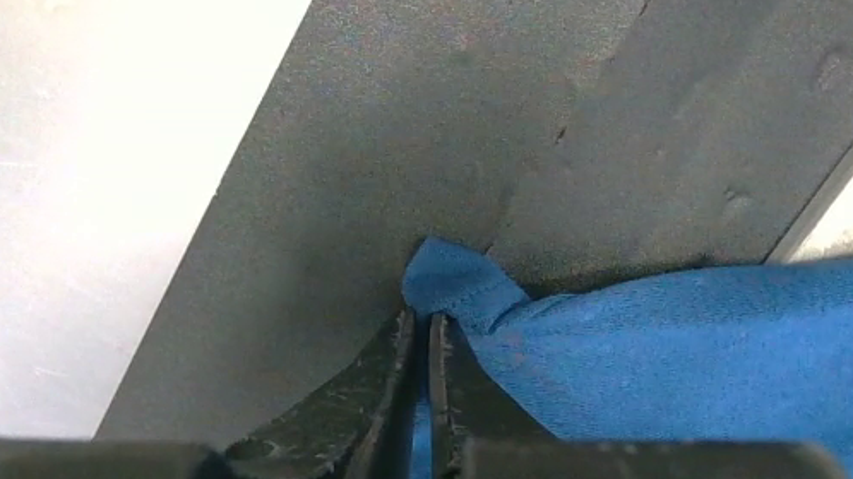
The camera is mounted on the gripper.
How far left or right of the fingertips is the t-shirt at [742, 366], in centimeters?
7.3 centimetres to the right.
